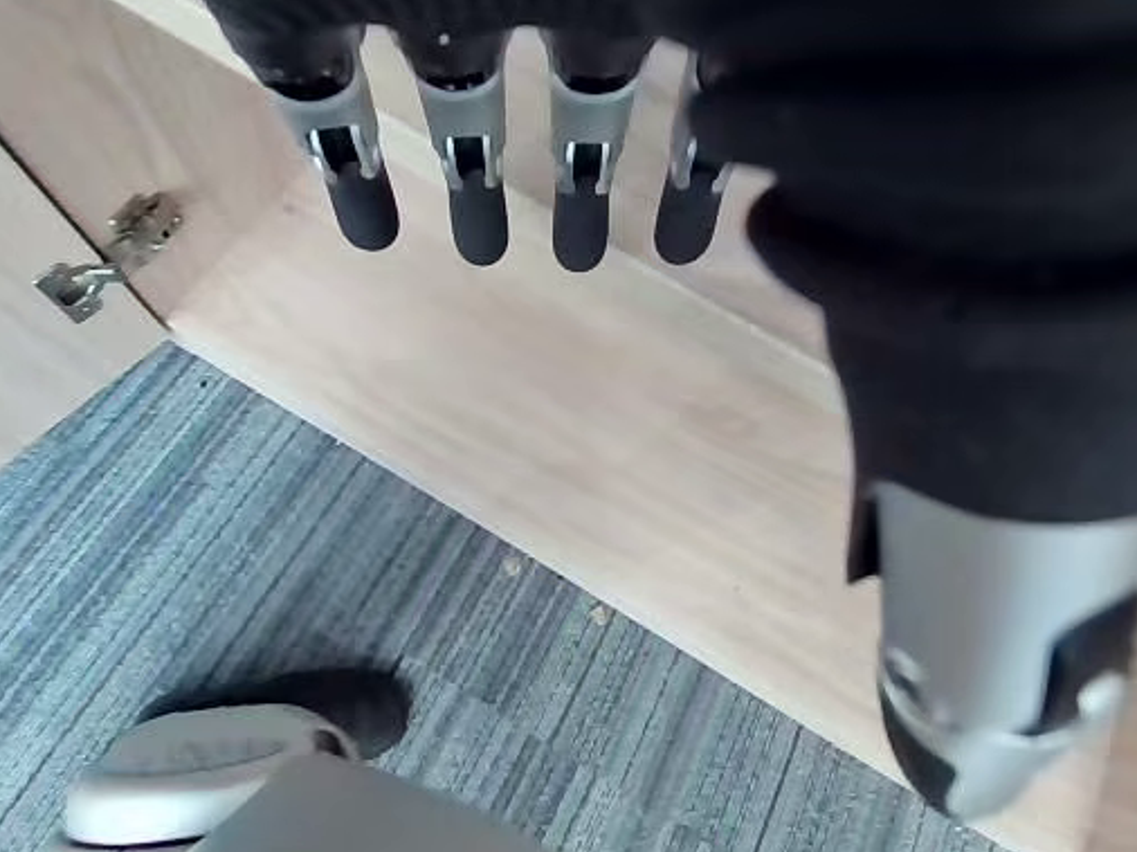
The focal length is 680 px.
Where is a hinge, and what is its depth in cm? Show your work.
Pixel: (142, 225)
Opposite edges: (55, 305), (175, 202)
Span in pixels = sqrt((175 - 55)**2 + (305 - 202)**2) = 158 px
Physical span ~ 10.1 cm
Distance = focal length * physical span / span in pixels = 680 * 10.1 / 158 = 43.5 cm
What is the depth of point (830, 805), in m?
0.560
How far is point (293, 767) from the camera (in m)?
0.260
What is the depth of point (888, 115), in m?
0.046
